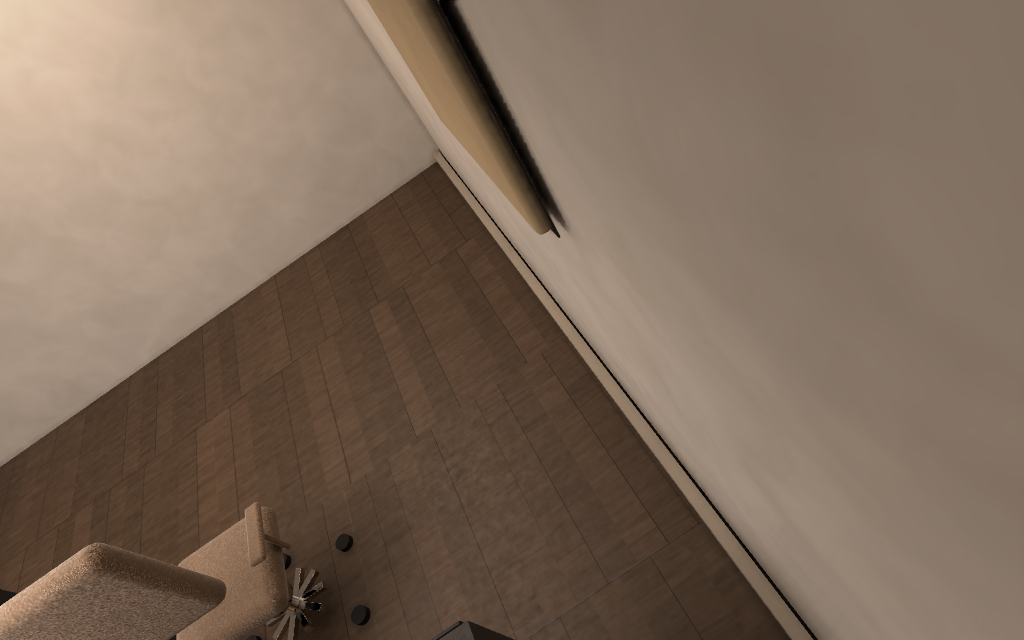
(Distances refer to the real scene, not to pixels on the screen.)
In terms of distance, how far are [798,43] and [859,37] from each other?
0.04m

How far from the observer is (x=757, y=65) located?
366 millimetres

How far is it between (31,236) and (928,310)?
17.887 ft

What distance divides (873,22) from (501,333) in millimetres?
3423

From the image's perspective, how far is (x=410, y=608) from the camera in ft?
9.45

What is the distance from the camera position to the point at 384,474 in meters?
3.42

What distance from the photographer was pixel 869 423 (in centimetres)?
55.0

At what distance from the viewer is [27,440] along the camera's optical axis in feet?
17.20

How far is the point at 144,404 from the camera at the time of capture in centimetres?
489.9

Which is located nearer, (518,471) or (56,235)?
(518,471)

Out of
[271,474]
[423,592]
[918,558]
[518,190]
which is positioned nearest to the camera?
[918,558]

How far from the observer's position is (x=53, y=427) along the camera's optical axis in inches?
207.39

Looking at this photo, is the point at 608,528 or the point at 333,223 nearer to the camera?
the point at 608,528

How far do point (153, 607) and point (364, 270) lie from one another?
2.96m

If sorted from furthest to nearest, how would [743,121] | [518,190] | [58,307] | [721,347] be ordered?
[58,307], [518,190], [721,347], [743,121]

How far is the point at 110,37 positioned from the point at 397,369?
281.4 centimetres

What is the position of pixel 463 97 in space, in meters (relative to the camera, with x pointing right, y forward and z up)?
(-0.097, 1.162, 0.444)

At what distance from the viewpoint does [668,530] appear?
258.6cm

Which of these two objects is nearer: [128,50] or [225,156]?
[128,50]

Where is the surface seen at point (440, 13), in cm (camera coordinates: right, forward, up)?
(-12.6, 102.5, 54.0)

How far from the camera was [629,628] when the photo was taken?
242.9 cm

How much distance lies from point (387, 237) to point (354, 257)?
1.074 feet

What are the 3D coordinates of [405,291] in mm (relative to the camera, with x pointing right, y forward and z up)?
(-790, 4316, 211)
